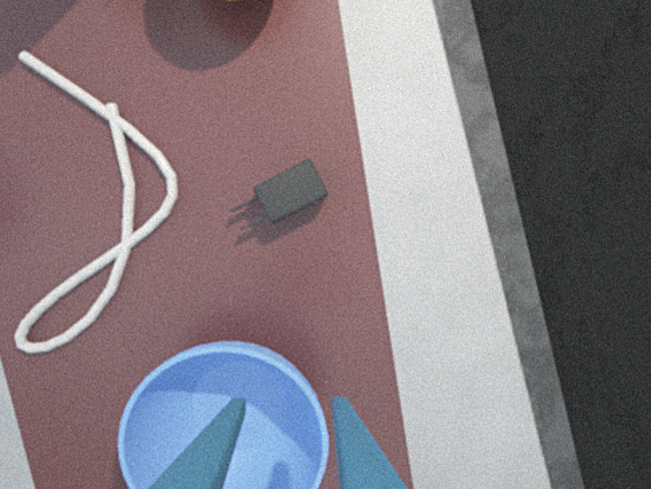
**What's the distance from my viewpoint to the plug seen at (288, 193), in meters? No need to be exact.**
approximately 0.23 meters

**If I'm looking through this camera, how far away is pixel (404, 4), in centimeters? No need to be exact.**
approximately 24 centimeters

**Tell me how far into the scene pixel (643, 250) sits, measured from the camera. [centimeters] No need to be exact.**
approximately 56 centimeters

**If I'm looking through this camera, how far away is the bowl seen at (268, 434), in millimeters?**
approximately 263 millimeters

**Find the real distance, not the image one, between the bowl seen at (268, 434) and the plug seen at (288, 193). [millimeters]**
approximately 160 millimeters

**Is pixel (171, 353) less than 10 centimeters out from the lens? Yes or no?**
no

